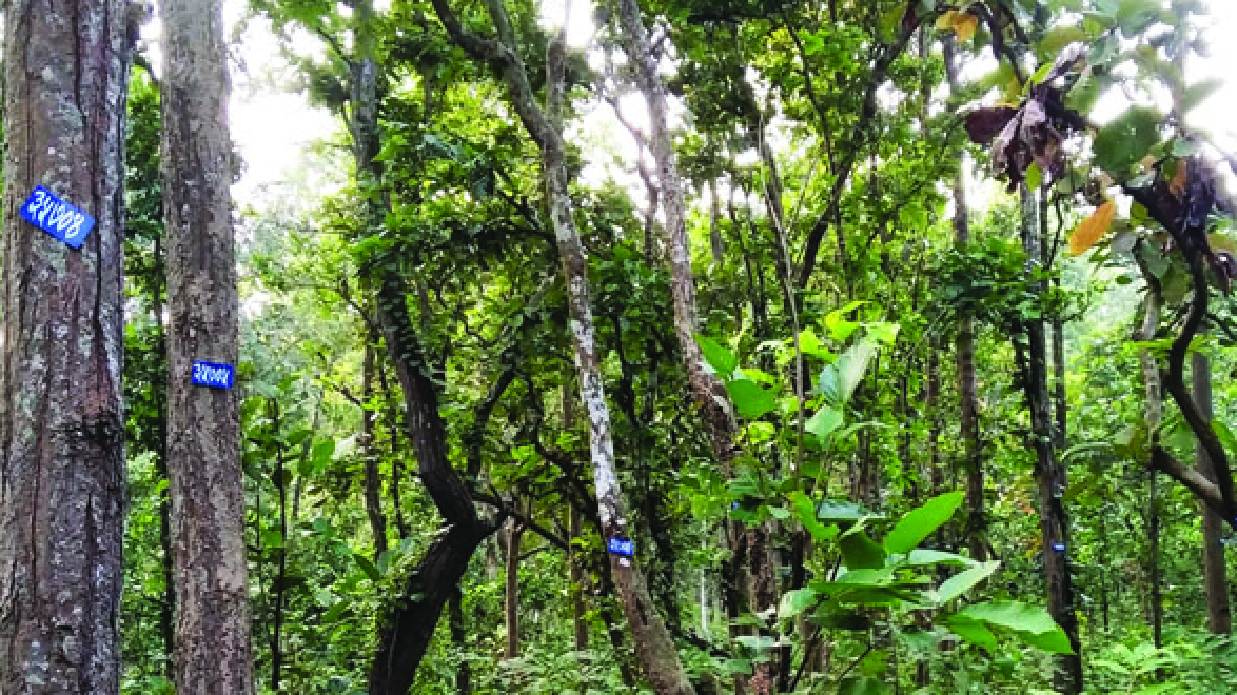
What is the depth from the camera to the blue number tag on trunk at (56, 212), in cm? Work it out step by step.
Edges: (25, 198), (88, 236)
Actual size across the view ≈ 16.5 cm
Size in pixels = √((88 - 25)² + (236 - 198)²) = 74 px
Focal length ≈ 950 px
Distance = focal length · actual size / size in pixels = 950 · 16.5 / 74 = 211.8 cm
